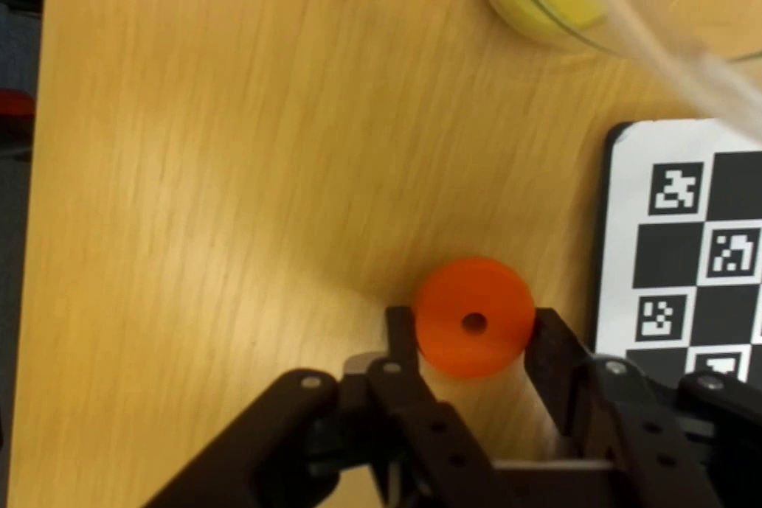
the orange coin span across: 3.5 cm.
